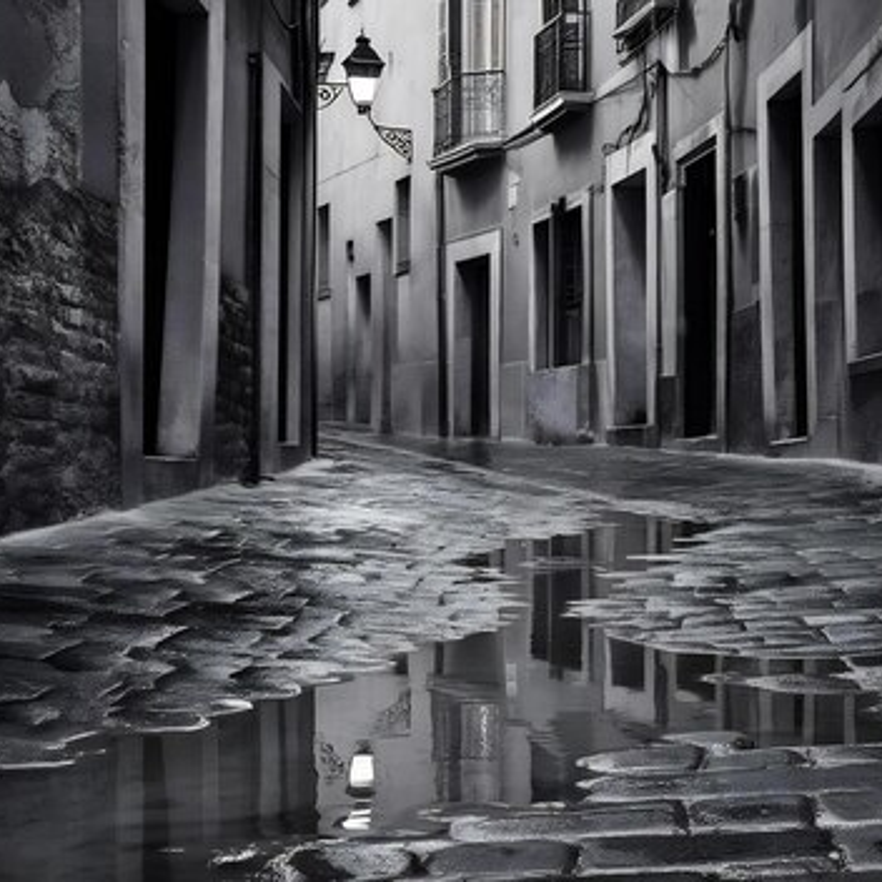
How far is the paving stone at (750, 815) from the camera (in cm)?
307.2
